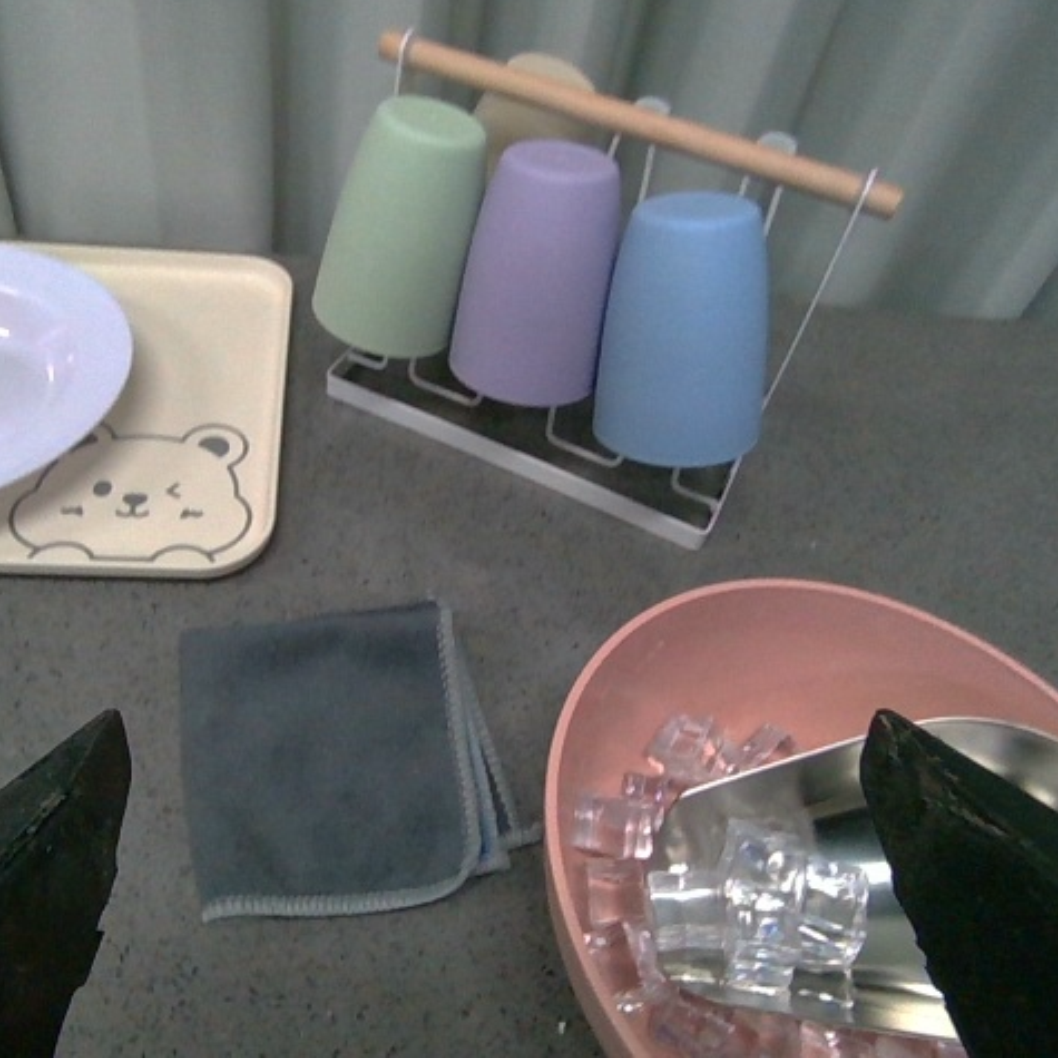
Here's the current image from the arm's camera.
The real-world width of the grey cloth is close to 12.1 cm.
Measured from the camera, the closer of the tray at [194, 422] and the grey cloth is the grey cloth.
Looking through the camera, the plate at [27, 344] is about 51.8 cm away.
Between the grey cloth at [344, 780] and the tray at [194, 422], the distance is 23.4 cm.
